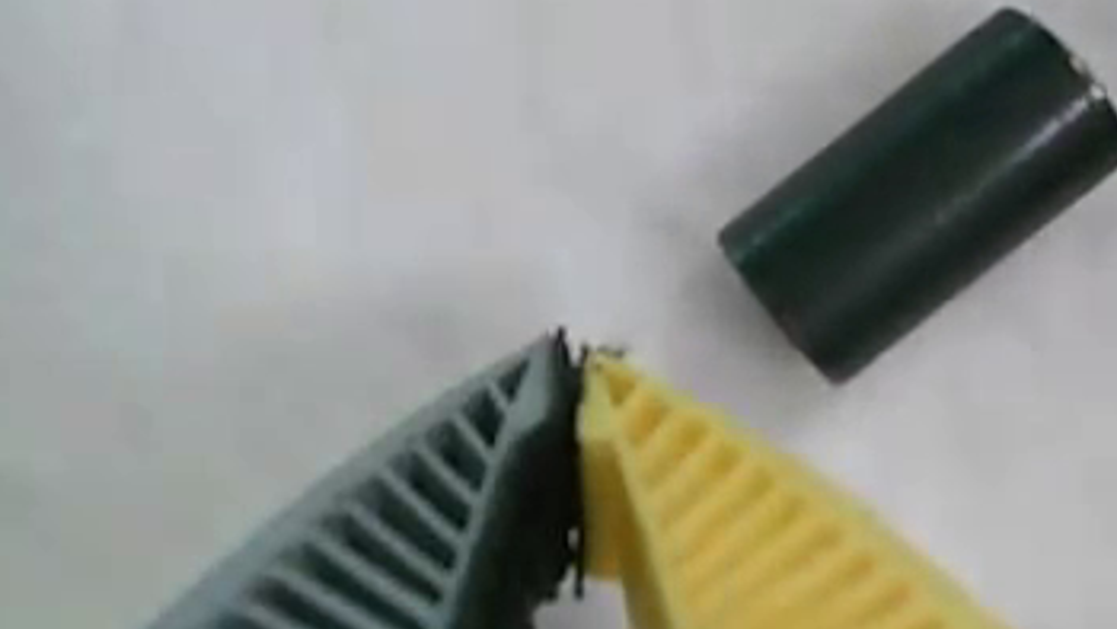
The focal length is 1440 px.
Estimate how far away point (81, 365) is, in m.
0.154
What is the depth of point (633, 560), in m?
0.112
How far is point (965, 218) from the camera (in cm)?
13.6
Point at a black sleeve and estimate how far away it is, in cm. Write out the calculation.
Position in the image: (920, 196)
Edges: (769, 316), (1085, 67)
Size in pixels = sqrt((1085 - 769)^2 + (316 - 67)^2) = 402 px
Real size ≈ 3.8 cm
Depth = focal length * real size / size in pixels = 1440 * 3.8 / 402 = 13.6 cm
